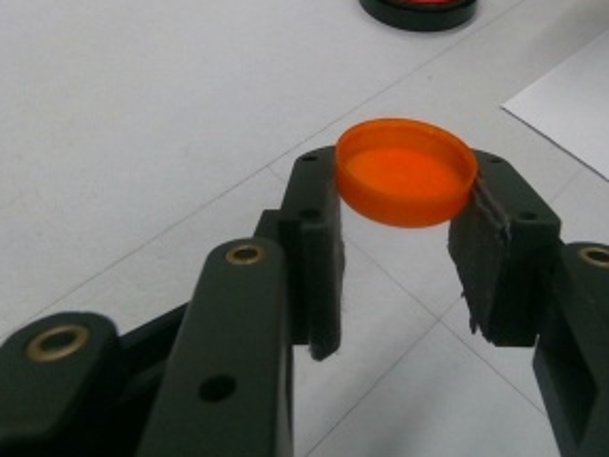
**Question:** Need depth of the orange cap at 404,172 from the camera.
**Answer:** 10.8 cm.

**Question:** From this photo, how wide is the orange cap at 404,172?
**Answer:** 3.1 cm.

